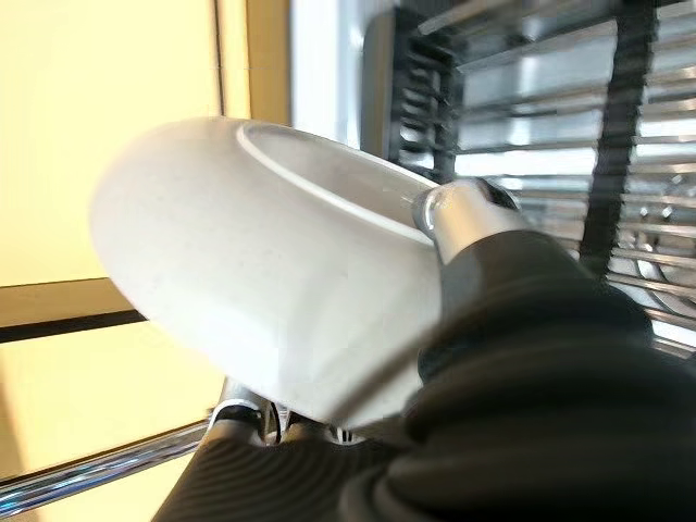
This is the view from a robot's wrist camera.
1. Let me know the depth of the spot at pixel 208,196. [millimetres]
89 mm.
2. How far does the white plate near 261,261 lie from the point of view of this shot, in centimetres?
8.3 cm.
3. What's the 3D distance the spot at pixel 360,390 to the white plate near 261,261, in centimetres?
3.9 cm.
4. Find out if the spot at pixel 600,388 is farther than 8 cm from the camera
No.
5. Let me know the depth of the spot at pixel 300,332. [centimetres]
8.0 cm.
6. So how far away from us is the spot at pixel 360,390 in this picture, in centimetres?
7.9 cm.
